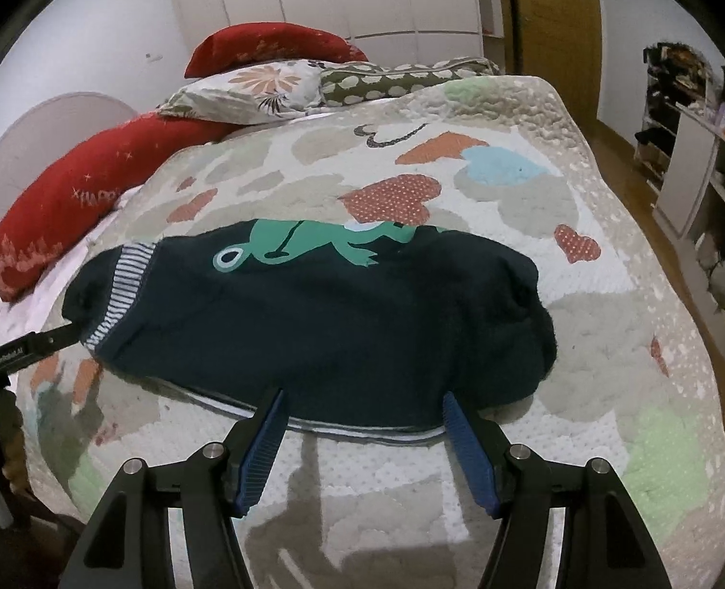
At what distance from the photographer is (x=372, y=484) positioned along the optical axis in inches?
4.61

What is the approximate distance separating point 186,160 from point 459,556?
0.779m

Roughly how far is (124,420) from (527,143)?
0.518 meters

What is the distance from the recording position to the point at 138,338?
7.09 inches

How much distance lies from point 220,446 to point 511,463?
83 millimetres

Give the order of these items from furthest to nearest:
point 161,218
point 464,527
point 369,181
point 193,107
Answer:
point 193,107
point 161,218
point 369,181
point 464,527

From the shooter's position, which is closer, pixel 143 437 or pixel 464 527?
pixel 464 527

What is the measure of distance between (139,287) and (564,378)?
1.123 feet

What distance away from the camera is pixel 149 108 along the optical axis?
1295 millimetres

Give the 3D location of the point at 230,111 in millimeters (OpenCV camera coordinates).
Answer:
(-326, -462, 582)

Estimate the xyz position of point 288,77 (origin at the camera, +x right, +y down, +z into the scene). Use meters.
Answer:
(-0.197, -0.588, 0.619)

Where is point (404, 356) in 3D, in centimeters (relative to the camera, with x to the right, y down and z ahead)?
(2.0, 3.0, 14.1)

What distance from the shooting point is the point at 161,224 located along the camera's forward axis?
362 mm

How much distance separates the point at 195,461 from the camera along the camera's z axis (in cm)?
6.3

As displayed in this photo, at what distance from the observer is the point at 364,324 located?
0.526 ft

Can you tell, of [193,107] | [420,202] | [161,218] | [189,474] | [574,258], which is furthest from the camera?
[193,107]

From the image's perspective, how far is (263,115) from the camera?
581 mm

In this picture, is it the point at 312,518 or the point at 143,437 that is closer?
the point at 312,518

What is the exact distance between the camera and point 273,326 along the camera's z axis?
6.79 inches

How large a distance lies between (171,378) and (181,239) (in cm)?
15.5

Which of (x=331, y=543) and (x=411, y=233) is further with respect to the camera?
(x=411, y=233)

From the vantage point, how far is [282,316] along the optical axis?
17.7 centimetres

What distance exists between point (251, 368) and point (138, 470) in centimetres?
9.8
